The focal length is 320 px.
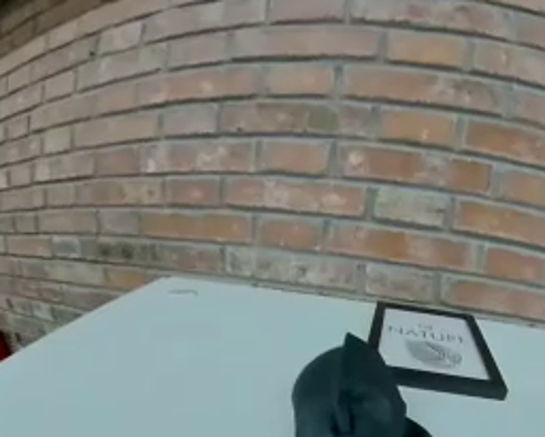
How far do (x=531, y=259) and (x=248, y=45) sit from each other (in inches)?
21.30

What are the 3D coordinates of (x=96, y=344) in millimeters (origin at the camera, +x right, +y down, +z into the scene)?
(-216, 134, 358)

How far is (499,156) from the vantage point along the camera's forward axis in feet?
1.31

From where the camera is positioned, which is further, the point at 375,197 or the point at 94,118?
the point at 94,118

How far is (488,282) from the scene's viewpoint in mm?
409

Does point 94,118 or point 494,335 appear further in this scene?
point 94,118

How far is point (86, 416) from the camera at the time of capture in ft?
0.76

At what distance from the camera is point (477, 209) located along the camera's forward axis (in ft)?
1.36

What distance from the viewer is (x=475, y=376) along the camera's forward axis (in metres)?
0.24

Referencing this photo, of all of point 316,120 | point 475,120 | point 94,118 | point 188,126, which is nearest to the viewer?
point 475,120

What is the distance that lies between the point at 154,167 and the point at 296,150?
0.26 m

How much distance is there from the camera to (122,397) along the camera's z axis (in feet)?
0.85

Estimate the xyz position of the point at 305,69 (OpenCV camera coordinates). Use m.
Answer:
(0.042, -0.224, 0.495)

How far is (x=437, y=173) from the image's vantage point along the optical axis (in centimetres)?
43.5

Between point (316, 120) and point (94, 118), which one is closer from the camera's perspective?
point (316, 120)

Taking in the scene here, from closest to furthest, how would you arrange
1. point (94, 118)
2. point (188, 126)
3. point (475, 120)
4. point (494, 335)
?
1. point (494, 335)
2. point (475, 120)
3. point (188, 126)
4. point (94, 118)

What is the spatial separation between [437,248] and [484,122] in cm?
19.5

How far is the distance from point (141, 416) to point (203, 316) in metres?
0.20

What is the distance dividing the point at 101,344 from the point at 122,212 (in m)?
0.33

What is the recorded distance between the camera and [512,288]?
0.40 meters

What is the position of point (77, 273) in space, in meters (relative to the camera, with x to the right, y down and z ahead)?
(-0.448, 0.100, 0.715)

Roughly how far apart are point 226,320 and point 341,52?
41.1cm

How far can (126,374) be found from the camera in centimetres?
29.6
